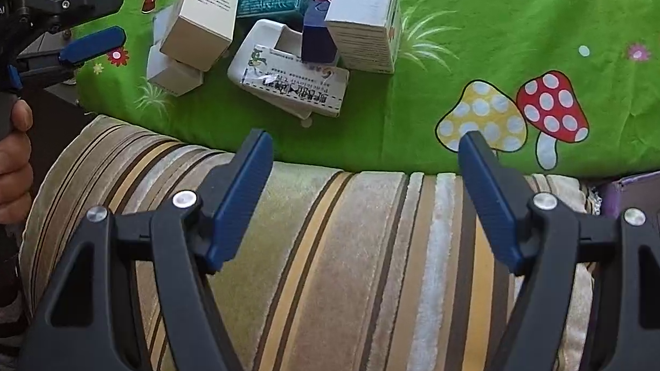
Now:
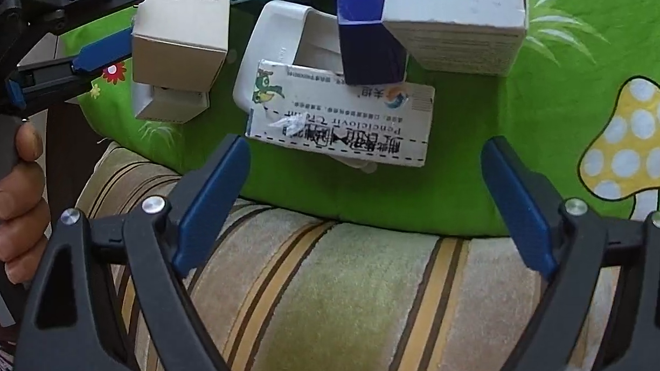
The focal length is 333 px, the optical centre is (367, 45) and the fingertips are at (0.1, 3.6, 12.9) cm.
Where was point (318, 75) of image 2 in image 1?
[286, 55]
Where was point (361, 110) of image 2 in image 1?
[307, 76]
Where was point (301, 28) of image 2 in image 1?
[279, 35]
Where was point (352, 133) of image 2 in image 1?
[300, 88]
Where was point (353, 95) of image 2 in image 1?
[304, 68]
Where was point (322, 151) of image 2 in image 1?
[282, 96]
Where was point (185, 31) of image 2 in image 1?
[209, 23]
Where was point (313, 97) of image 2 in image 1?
[282, 66]
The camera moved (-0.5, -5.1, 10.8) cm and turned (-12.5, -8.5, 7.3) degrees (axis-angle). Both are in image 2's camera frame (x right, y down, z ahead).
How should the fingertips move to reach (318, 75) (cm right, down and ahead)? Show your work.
Match in image 1: (286, 55)
Lens distortion: small
Without the rotation = (286, 55) rotated by (12.5, 8.5, -7.3) degrees = (333, -11)
Parallax in y = -11 - 75 = -86 px
Pixels from centre = -11 - 45 = -56 px
Depth = (focal length * move down - pixels from centre * move ahead) / parallax = (333 * (-5.1) - (-56) * 10.8) / (-86) = (-1698.3 - (-604.8)) / (-86) = -1093.5 / (-86) = 12.7 cm
Right of the camera = (x - centre x) * depth / focal length = (318 - 367) * 12.7 / 333 = -1.9 cm
Down from the camera = (y - centre y) * depth / focal length = (75 - 45) * 12.7 / 333 = 1.1 cm
Offset = (right, down, depth) - fingertips = (-1.9, 1.1, 12.7) - (0.1, 3.6, 12.9) = (-2.0, -2.5, -0.2) cm
Is that point where the fingertips would close? no
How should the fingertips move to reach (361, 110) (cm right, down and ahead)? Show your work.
Match in image 1: (307, 76)
Lens distortion: small
Without the rotation = (307, 76) rotated by (12.5, 8.5, -7.3) degrees = (357, 7)
Parallax in y = 7 - 110 = -103 px
Pixels from centre = 7 - 45 = -38 px
Depth = (focal length * move down - pixels from centre * move ahead) / parallax = (333 * (-5.1) - (-38) * 10.8) / (-103) = (-1698.3 - (-410.4)) / (-103) = -1287.9 / (-103) = 12.5 cm
Right of the camera = (x - centre x) * depth / focal length = (361 - 367) * 12.5 / 333 = -0.2 cm
Down from the camera = (y - centre y) * depth / focal length = (110 - 45) * 12.5 / 333 = 2.4 cm
Offset = (right, down, depth) - fingertips = (-0.2, 2.4, 12.5) - (0.1, 3.6, 12.9) = (-0.3, -1.2, -0.4) cm
Is that point where the fingertips would close? maybe
